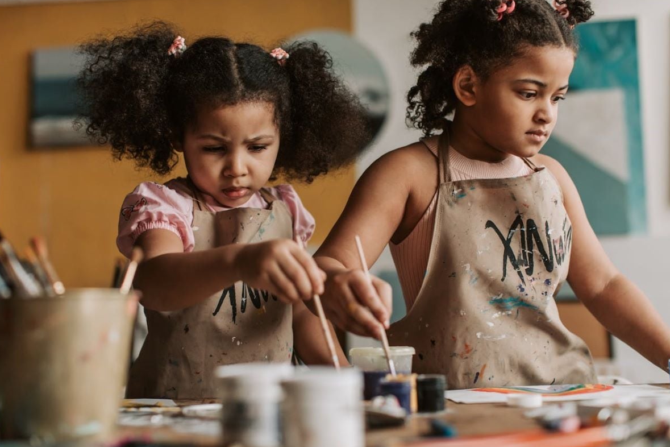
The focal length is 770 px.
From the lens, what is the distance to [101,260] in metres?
3.61

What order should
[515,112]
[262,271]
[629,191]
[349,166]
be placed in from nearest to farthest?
[262,271] → [515,112] → [349,166] → [629,191]

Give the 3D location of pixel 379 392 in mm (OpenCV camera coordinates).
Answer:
(54, 205, 934)

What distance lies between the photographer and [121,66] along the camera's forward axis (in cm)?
147

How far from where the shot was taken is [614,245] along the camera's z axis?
3.24 m

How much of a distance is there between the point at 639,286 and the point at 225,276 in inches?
103

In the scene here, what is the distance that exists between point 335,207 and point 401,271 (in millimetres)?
2021

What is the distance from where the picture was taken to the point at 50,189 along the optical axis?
3.67m

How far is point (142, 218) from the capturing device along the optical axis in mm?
1238

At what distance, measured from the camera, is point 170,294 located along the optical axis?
1.08 metres

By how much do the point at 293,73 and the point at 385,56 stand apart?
198cm

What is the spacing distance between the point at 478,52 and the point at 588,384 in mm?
617

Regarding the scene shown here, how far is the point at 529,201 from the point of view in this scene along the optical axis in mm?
1412

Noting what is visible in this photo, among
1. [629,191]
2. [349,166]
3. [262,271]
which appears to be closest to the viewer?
[262,271]

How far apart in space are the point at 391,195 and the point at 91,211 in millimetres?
2591

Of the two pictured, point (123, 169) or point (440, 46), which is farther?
point (123, 169)

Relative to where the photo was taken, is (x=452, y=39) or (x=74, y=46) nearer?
(x=452, y=39)

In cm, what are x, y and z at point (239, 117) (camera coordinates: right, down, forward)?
(-17, -18, 133)

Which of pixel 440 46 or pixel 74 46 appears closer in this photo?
pixel 440 46

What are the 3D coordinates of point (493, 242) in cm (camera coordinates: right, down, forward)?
(28, 3, 138)

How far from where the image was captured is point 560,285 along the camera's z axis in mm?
1501

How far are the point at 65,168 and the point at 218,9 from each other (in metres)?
1.05

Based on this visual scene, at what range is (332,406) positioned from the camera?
647mm
